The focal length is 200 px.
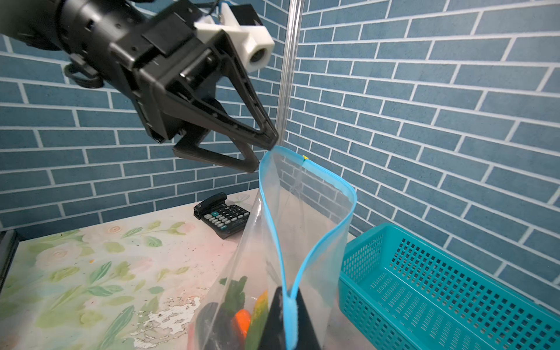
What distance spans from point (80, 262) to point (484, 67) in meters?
0.88

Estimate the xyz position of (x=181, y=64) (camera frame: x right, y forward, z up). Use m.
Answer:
(-0.062, 0.118, 0.067)

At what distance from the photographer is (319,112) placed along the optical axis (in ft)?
2.25

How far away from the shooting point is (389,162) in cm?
53.9

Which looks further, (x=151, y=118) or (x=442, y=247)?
(x=442, y=247)

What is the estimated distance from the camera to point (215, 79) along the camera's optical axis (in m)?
0.14

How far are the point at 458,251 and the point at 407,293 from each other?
15.0cm

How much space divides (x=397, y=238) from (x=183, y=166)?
646 millimetres

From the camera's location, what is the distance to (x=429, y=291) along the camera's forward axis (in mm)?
448

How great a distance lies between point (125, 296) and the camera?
351mm

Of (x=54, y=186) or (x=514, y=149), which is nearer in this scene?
(x=514, y=149)

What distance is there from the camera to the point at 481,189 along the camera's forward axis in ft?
1.34

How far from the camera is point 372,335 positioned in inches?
13.30

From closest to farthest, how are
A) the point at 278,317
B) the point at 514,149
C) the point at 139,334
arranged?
1. the point at 278,317
2. the point at 139,334
3. the point at 514,149

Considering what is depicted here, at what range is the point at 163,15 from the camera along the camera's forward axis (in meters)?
0.12

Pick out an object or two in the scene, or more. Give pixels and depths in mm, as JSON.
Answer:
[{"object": "zipper", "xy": [291, 314], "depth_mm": 74}]

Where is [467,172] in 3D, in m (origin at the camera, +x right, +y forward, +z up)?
(0.392, 0.423, 0.022)

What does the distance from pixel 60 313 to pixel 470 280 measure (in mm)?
737
